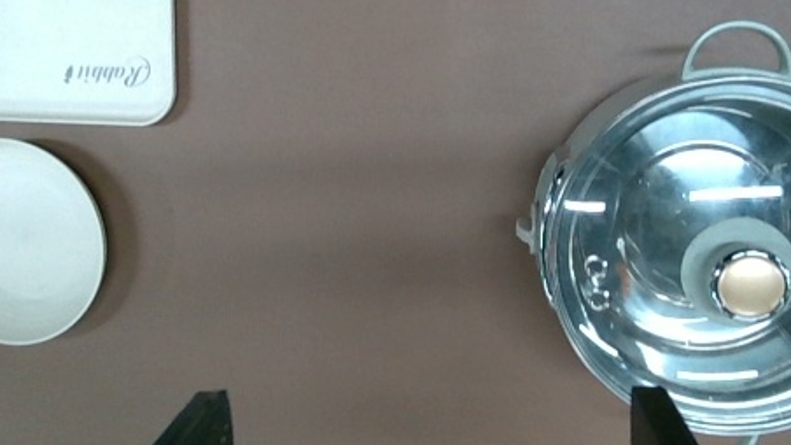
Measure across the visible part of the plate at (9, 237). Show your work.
Actual size ≈ 19.9 cm
Opposite edges: (9, 139), (9, 344)
Size in pixels = 344 - 139 = 205 px
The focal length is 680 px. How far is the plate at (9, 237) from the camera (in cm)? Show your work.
Depth = focal length · actual size / size in pixels = 680 · 19.9 / 205 = 66.0 cm
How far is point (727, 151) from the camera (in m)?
0.53
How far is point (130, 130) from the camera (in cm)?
63.1
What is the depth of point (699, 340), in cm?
53.7
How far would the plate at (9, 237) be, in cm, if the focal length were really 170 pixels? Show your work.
Depth = focal length · actual size / size in pixels = 170 · 19.9 / 205 = 16.5 cm
